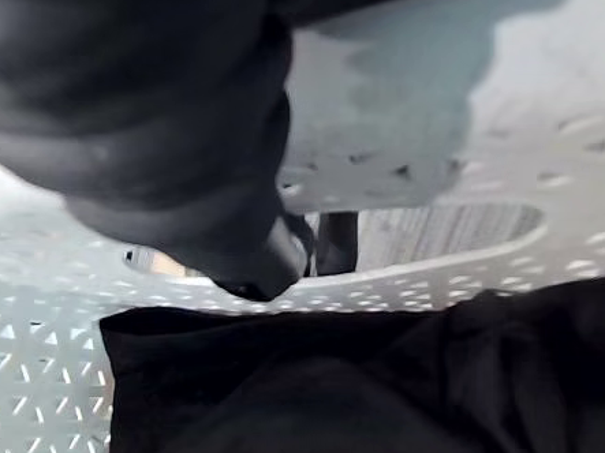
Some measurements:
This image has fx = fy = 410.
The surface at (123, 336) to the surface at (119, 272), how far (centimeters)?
5 cm
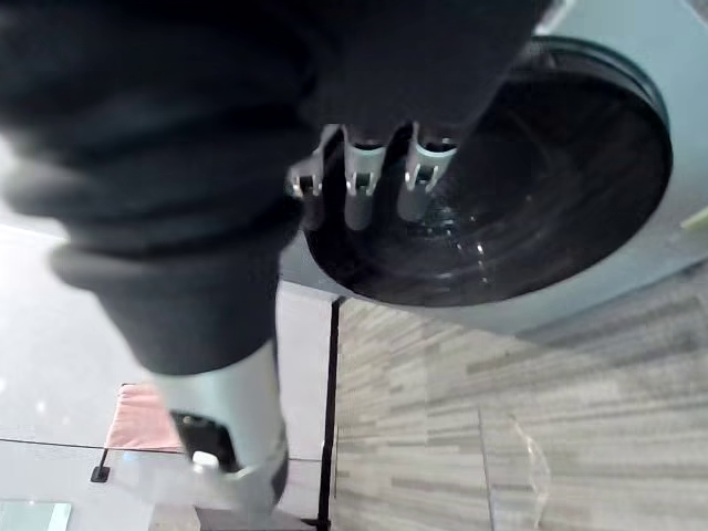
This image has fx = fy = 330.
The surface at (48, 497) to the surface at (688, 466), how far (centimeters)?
154 cm
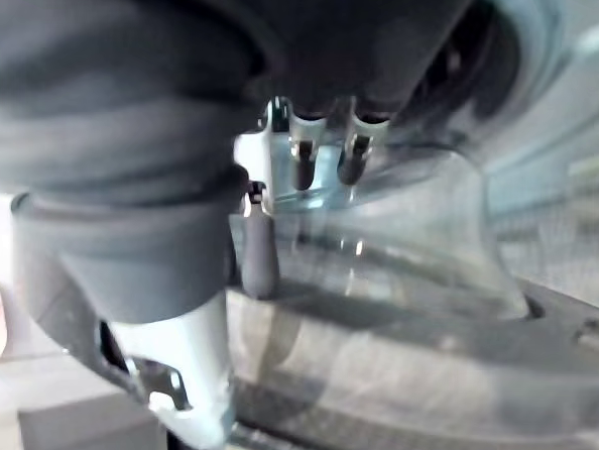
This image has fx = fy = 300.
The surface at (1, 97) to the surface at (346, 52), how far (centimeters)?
6 cm
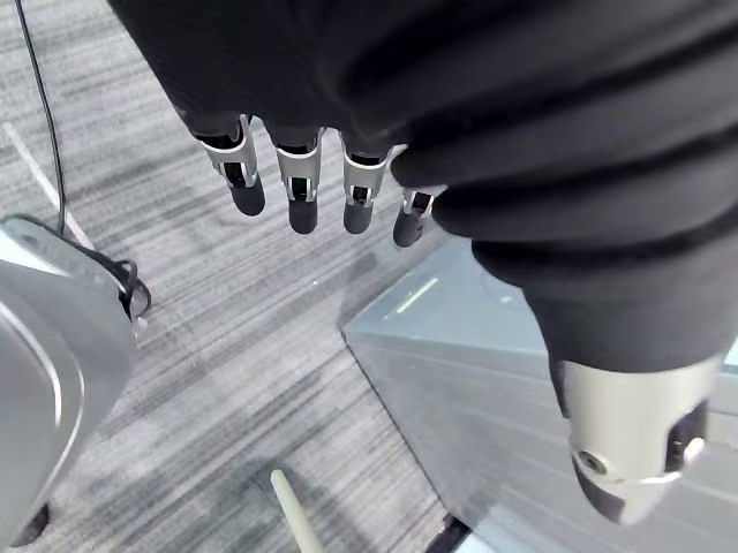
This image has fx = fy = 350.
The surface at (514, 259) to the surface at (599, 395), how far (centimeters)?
5 cm
